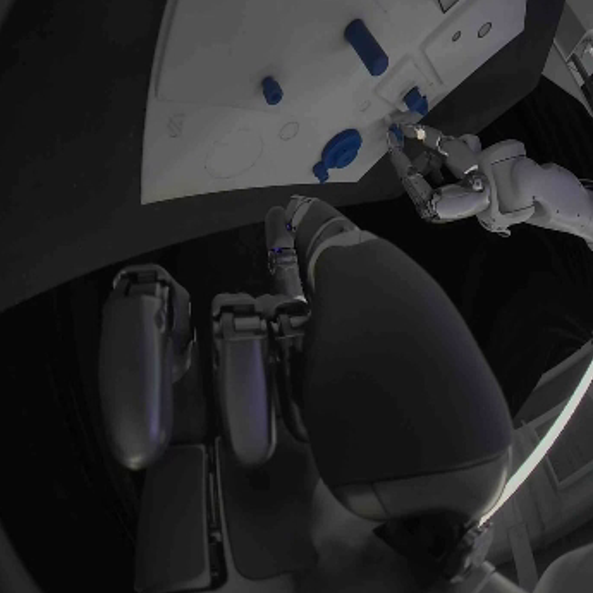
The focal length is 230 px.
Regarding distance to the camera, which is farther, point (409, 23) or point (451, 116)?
point (451, 116)

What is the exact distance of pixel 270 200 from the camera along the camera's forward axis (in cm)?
34.1

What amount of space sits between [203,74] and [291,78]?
6.8cm

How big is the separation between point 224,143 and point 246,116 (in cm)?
3.1

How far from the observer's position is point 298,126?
8.47 inches

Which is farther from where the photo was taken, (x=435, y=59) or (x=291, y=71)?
(x=435, y=59)

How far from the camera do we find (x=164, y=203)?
8.64 inches

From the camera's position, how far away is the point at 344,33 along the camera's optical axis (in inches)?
4.74

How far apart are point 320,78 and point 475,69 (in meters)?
0.283

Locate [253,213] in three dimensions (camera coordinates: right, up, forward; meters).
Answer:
(-0.069, 0.103, 0.352)

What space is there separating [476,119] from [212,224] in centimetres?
64.4

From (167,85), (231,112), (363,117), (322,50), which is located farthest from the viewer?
(363,117)

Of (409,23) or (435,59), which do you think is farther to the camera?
(435,59)

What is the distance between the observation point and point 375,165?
0.411m

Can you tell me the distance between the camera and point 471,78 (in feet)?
0.766

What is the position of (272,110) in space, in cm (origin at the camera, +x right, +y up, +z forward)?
(-2.4, 12.3, 16.8)

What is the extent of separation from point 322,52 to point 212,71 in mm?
81

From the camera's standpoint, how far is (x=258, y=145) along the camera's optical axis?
0.707 ft

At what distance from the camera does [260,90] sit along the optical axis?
0.467 ft

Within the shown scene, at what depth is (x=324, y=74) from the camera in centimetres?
15.2

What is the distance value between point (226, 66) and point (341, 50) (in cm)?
9.0

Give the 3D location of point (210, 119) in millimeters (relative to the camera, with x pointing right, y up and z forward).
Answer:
(-73, 111, 159)

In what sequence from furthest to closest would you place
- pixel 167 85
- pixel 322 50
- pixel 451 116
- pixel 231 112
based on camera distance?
pixel 451 116 → pixel 231 112 → pixel 322 50 → pixel 167 85
